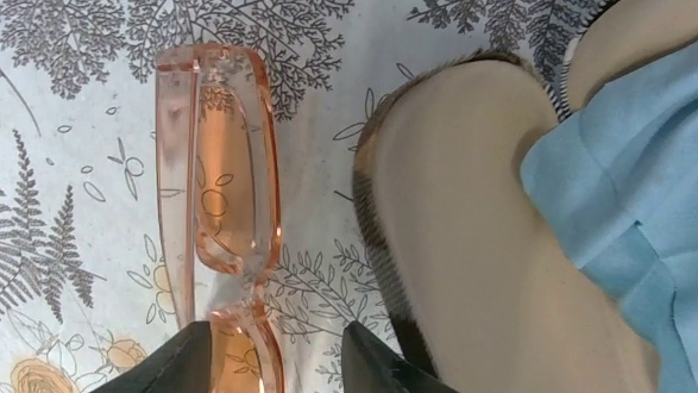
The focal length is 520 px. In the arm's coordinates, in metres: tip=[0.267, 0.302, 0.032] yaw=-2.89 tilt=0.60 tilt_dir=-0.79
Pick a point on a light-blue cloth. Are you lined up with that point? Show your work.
Light-blue cloth: at (648, 179)
Where the gripper would land, going straight down: (302, 295)
Gap right in the picture: about 0.085 m
Gap up in the picture: about 0.047 m
Picture right, in the arm's axes = (cos(yaw), sin(yaw)) = (cos(-2.89), sin(-2.89)) = (-0.969, -0.249)
Picture up, in the arm's axes = (-sin(yaw), cos(yaw)) = (0.249, -0.969)
Move = gap right * picture right + gap up * picture up = 0.085 * (-0.969, -0.249) + 0.047 * (0.249, -0.969) = (-0.071, -0.067) m
New position = tip + move = (0.267, 0.302) + (-0.071, -0.067) = (0.196, 0.235) m
Length of the move = sqrt((-0.071)^2 + (-0.067)^2) = 0.098 m
Lined up (within 0.02 m)? 0.098 >= 0.02, so no
